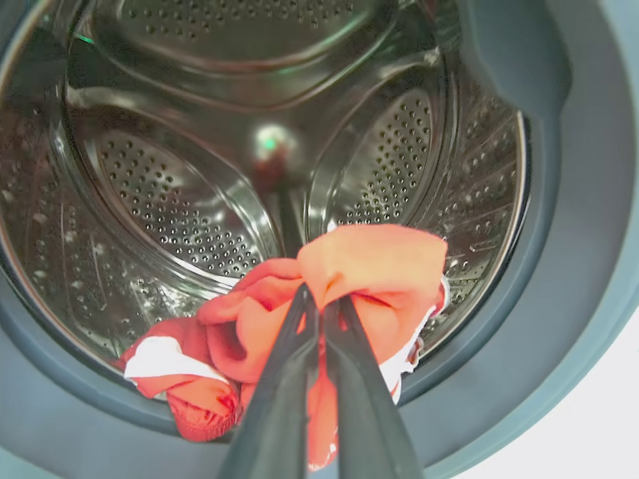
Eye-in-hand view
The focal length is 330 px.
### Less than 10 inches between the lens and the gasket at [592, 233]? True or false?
true

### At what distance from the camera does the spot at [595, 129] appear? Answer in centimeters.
12.2 centimeters or so.

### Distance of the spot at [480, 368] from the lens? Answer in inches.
7.7 inches or so.

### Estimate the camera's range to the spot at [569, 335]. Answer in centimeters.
15.2 centimeters from the camera.

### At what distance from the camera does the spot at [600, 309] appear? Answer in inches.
It's 5.5 inches away.

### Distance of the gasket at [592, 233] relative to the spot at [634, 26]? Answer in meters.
It's about 0.084 meters.

